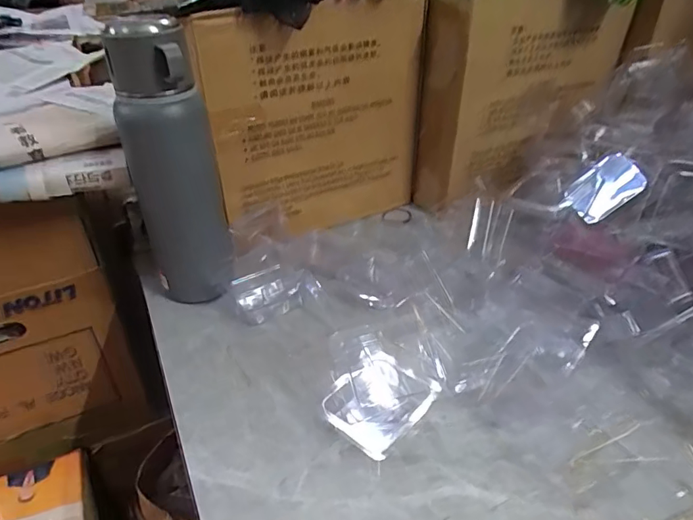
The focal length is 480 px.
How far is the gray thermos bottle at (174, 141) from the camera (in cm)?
47.0
